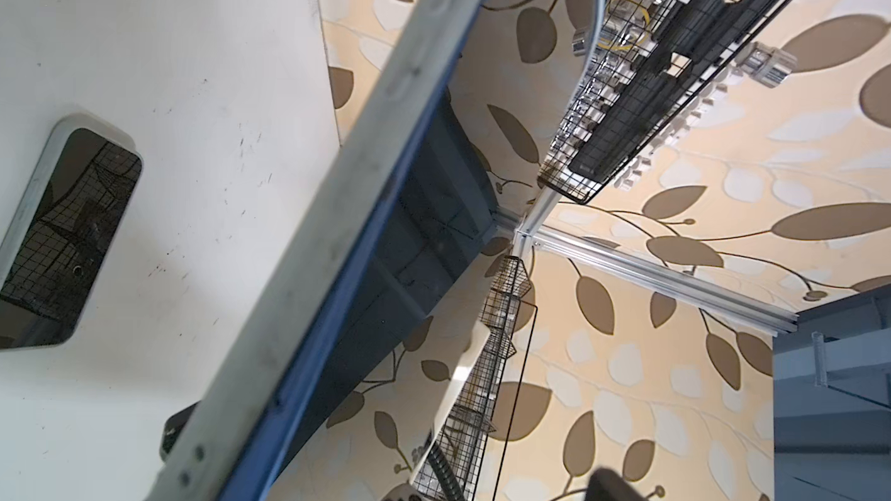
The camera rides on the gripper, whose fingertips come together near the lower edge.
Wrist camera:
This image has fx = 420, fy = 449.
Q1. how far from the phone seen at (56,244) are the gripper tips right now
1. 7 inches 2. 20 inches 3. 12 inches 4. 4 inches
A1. 3

